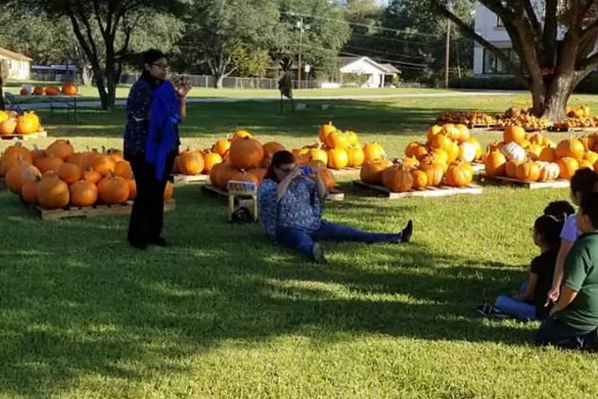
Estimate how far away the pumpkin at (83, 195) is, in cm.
893.8
